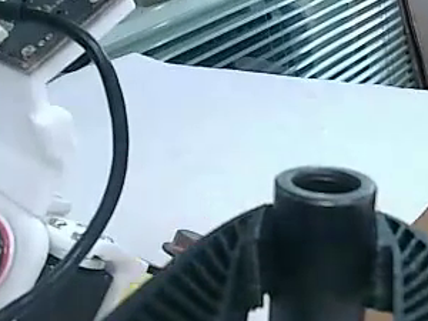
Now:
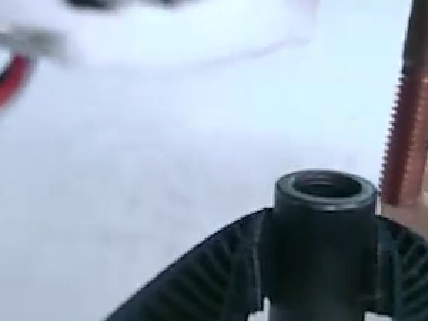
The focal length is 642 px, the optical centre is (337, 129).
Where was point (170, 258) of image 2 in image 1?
out of view
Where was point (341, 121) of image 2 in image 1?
hidden
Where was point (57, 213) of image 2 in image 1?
out of view
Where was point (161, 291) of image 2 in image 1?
on the gripper
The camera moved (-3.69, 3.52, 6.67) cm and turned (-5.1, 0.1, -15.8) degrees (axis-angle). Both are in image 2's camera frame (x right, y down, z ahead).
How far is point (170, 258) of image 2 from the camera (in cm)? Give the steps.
Same point in image 1: out of view, so can't triangulate
Depth ≈ 21.5 cm
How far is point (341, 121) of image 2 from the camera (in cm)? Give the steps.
Same point in image 1: hidden, so can't triangulate
Depth ≈ 30.0 cm
